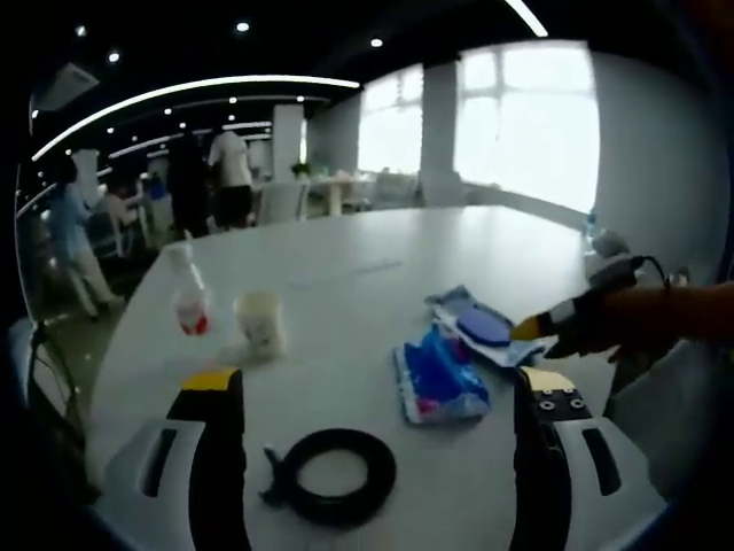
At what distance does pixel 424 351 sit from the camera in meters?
0.304

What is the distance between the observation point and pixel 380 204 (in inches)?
105.98

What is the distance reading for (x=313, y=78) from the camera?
305.3 cm

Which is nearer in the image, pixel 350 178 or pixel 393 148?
pixel 350 178

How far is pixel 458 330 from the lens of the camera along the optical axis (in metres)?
0.364

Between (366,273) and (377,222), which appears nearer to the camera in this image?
(366,273)

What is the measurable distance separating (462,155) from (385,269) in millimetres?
2559

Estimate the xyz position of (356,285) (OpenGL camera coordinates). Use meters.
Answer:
(-0.045, -0.034, -0.518)

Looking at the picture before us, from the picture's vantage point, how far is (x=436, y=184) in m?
1.566

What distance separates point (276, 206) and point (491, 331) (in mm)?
1585

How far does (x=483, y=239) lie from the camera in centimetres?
89.0

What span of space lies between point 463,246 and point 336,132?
5136 millimetres

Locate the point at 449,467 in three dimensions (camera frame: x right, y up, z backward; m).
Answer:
(0.071, -0.195, -0.172)

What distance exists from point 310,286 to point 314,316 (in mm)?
111

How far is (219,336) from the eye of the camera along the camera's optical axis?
328 mm

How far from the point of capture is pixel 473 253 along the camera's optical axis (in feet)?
2.427

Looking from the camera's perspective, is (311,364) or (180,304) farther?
(311,364)
